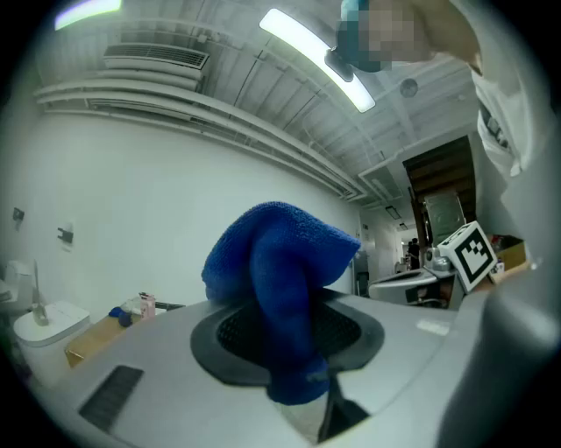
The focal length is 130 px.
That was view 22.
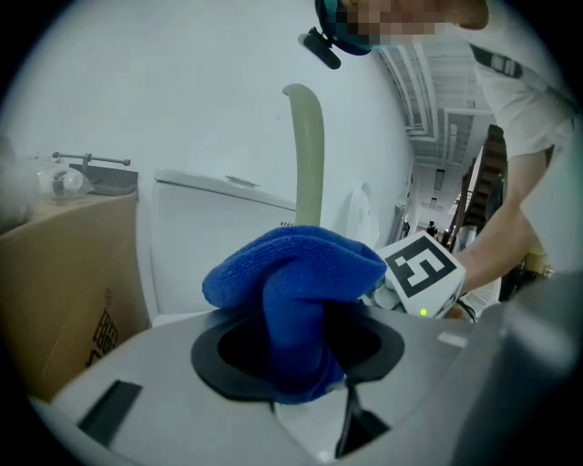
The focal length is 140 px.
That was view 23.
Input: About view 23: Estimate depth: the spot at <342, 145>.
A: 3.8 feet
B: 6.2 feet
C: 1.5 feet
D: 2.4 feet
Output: D: 2.4 feet
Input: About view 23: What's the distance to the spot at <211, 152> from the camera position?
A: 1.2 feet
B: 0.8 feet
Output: A: 1.2 feet
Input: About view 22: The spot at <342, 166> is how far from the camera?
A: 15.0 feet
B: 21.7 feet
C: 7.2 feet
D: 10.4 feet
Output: C: 7.2 feet
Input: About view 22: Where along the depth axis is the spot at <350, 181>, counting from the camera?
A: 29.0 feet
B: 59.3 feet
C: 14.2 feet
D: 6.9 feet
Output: D: 6.9 feet
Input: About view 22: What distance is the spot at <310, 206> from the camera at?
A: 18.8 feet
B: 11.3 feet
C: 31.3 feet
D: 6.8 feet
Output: D: 6.8 feet
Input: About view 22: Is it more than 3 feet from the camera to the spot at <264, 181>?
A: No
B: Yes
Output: B: Yes
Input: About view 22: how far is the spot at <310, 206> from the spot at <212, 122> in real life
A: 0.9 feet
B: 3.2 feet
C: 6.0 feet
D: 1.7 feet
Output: C: 6.0 feet
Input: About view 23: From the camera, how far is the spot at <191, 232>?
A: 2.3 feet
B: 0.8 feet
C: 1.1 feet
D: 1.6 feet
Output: B: 0.8 feet
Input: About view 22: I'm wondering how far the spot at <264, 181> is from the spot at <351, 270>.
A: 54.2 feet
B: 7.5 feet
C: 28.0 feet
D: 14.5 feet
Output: B: 7.5 feet
